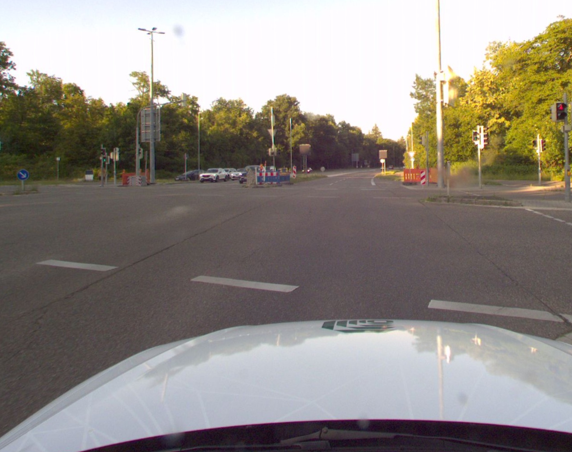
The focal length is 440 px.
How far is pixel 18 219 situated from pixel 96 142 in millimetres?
50750

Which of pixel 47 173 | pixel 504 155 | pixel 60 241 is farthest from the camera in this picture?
pixel 47 173

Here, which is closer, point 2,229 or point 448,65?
point 2,229

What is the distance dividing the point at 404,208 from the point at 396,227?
3.47 meters

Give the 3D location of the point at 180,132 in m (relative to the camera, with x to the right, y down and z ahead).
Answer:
(-17.84, -16.29, 78.31)

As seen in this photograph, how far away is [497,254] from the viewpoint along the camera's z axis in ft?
21.2

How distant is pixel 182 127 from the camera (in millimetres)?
77204

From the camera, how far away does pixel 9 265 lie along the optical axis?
24.7 feet

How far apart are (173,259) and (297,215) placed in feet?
16.4

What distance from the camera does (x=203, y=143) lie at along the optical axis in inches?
3084

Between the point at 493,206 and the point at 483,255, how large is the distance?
6.83 metres

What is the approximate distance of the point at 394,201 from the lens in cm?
1478

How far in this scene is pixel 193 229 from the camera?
34.4ft

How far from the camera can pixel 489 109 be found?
49732mm

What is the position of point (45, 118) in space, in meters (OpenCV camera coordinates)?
(-34.85, -16.14, 69.22)

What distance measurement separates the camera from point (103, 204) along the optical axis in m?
18.3

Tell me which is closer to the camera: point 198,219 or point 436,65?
point 198,219

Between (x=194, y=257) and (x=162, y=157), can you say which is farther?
(x=162, y=157)

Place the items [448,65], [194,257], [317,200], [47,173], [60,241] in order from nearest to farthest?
[194,257]
[60,241]
[317,200]
[448,65]
[47,173]

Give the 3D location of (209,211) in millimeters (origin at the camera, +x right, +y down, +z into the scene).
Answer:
(-2219, -499, 14041)

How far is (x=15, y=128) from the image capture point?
62992 mm

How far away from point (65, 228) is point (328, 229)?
650 centimetres

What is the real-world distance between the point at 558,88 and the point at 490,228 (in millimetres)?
32347
